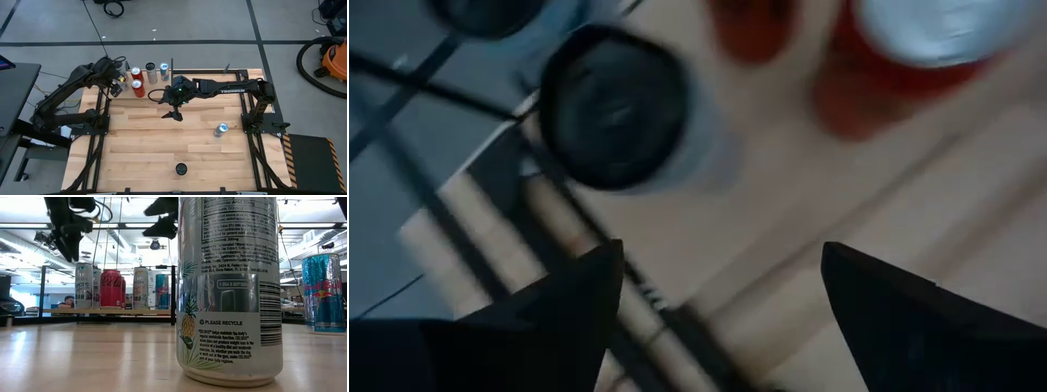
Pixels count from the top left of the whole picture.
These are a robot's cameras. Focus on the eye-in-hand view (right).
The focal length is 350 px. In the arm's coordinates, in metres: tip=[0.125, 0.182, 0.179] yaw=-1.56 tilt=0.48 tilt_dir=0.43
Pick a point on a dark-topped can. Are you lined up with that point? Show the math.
Dark-topped can: pixel (612, 107)
Going straight down, the gripper lands at: (759, 243)
Offset right in the image ≈ -0.035 m
Offset up in the image ≈ 0.047 m
Image right, in the arm's axes = (cos(yaw), sin(yaw)) = (cos(-1.56), sin(-1.56)) = (0.011, -1.000)
Image up, in the arm's axes = (-sin(yaw), cos(yaw)) = (1.000, 0.011)
Move = offset right × image right + offset up × image up = -0.035 × (0.011, -1.000) + 0.047 × (1.000, 0.011) = (0.047, 0.036) m
New position = tip + move = (0.125, 0.182) + (0.047, 0.036) = (0.172, 0.218) m
Length of the move = √(0.047² + 0.036²) = 0.059 m
Lined up (within 0.02 m)? 0.059 ≥ 0.02, so no
